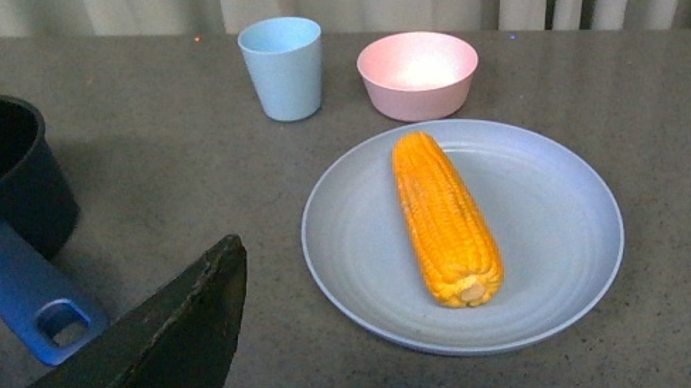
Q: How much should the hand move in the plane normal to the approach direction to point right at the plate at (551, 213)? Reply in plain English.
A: Shift 3 inches to the right and 8 inches down.
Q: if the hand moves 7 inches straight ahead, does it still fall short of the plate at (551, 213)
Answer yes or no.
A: yes
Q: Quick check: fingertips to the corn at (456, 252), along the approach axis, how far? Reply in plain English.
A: 7 inches forward.
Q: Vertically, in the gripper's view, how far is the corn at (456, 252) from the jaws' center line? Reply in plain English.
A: 7 inches down in the tool frame.
